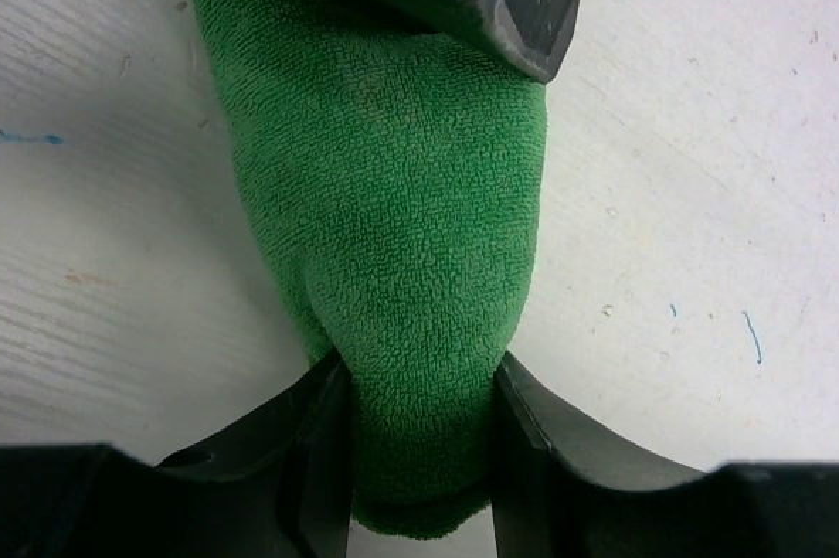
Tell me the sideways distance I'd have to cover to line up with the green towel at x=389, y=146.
Left by 0.6 centimeters.
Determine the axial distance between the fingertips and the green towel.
1.3 centimeters.
